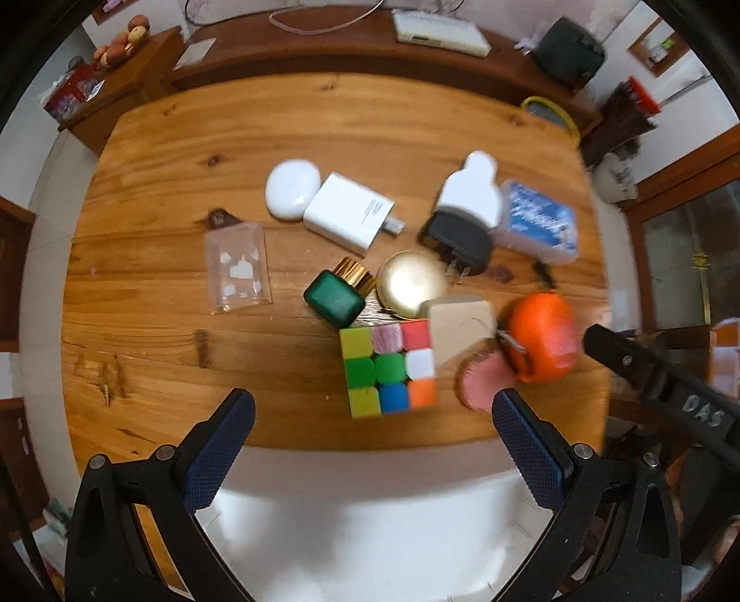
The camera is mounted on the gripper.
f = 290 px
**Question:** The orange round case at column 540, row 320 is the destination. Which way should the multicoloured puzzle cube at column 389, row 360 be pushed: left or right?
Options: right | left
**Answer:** right

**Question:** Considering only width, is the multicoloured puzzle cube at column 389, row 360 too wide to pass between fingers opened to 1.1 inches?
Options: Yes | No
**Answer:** Yes

